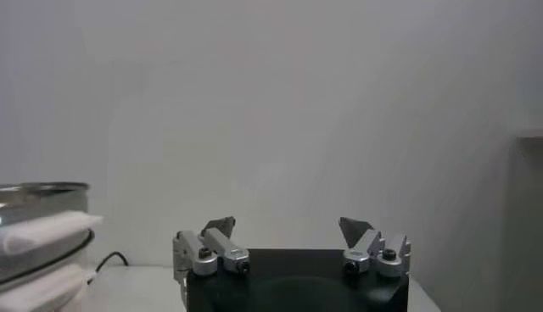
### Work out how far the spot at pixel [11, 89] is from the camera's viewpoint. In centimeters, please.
67.7 cm

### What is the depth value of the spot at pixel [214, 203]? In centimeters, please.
60.9 cm

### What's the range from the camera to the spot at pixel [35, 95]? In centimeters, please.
67.0 cm

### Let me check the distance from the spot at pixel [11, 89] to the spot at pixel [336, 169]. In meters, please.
0.793 m

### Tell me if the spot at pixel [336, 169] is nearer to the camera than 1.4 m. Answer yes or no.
yes

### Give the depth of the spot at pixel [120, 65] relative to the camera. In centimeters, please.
62.7 cm

